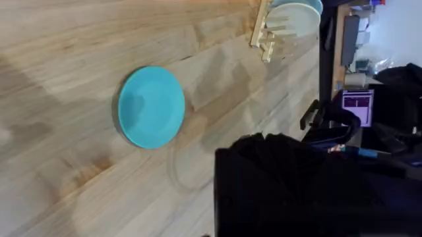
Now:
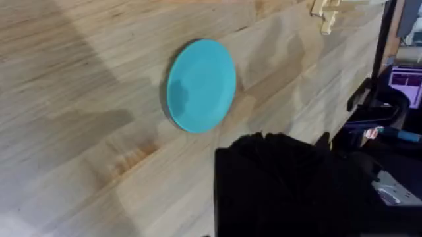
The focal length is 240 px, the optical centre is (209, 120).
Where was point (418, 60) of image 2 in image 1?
[363, 85]
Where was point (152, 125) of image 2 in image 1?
[106, 142]
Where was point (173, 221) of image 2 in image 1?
out of view
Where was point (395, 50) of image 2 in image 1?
[342, 77]
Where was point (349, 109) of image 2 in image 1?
[302, 128]
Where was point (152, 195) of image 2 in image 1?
[109, 210]
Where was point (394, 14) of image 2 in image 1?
[335, 46]
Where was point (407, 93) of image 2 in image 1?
[357, 113]
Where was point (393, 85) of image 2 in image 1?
[346, 107]
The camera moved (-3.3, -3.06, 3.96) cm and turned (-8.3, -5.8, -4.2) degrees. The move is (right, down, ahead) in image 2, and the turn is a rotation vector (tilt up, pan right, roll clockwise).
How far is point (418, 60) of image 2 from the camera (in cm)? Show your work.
Same point in image 1: (363, 85)
Lens distortion: small
Without the rotation = (363, 85) rotated by (8.3, 5.8, 4.2) degrees = (409, 58)
Disparity in x = 409 - 418 = -9 px, too small to triangulate
Depth ≈ 174.7 cm
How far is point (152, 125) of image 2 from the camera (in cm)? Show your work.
Same point in image 1: (106, 142)
Lens distortion: small
Without the rotation = (106, 142) rotated by (8.3, 5.8, 4.2) degrees = (134, 101)
Disparity in y = 101 - 125 = -24 px
Pixels from centre = 101 - 120 = -19 px
Depth = (focal length * move down - pixels from centre * move ahead) / disparity = (240 * (-3.06) - (-19) * 3.96) / (-24) = (-734.4 - (-75.24)) / (-24) = -659.16 / (-24) = 27.5 cm
